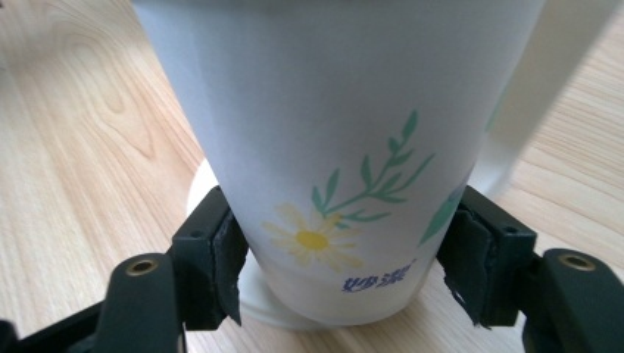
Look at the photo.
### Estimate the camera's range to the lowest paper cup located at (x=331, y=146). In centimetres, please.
4.4

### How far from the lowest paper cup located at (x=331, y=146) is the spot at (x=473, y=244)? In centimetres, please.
5.1

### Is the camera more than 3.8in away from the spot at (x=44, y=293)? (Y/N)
Y

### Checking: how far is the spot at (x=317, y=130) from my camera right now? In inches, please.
1.7

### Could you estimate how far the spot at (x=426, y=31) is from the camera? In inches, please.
1.3

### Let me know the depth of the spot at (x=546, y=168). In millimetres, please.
134

